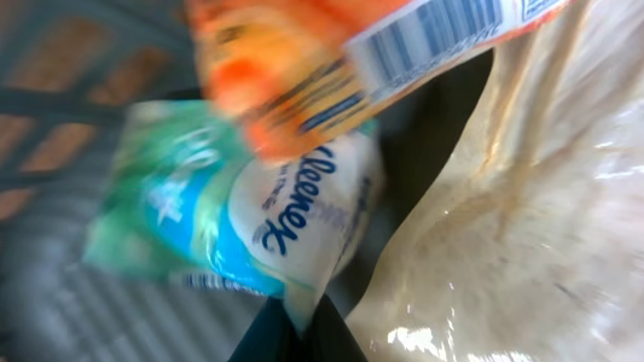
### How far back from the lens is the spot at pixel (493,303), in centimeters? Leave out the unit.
9.8

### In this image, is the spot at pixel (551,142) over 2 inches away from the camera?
yep

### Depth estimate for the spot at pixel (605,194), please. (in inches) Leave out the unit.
3.3

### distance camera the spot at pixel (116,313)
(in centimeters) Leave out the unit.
15.6

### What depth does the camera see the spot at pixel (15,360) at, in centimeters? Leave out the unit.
15.2

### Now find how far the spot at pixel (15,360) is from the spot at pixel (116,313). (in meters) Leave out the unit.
0.045

